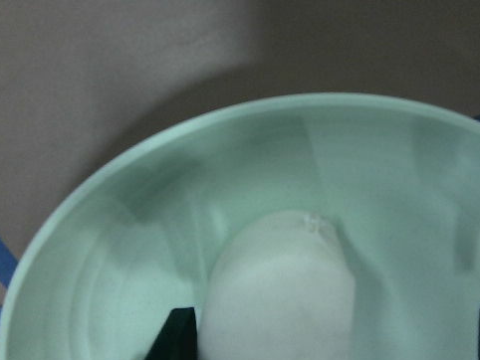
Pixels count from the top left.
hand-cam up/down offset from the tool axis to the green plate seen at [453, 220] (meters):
0.035 up
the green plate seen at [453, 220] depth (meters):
0.157
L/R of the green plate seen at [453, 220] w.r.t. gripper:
right
